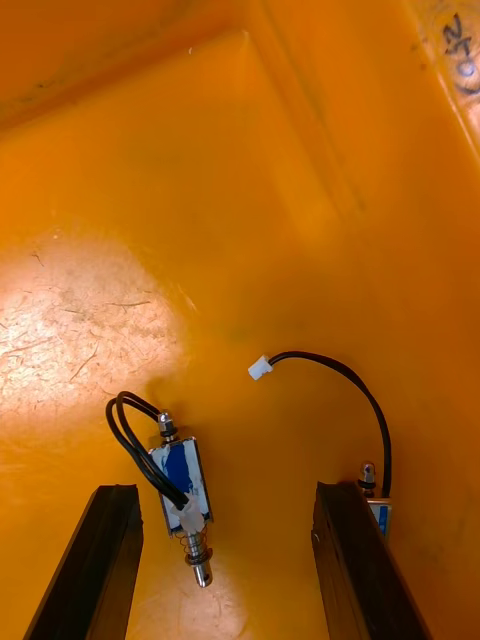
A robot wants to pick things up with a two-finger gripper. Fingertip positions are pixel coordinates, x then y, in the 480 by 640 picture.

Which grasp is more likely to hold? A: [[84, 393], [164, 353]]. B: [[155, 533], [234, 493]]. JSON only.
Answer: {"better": "B", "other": "misses"}

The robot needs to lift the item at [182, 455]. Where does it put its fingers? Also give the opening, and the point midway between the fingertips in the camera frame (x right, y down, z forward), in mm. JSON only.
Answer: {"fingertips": [[132, 520], [240, 458]], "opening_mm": 44, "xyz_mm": [-16, 64, 139]}

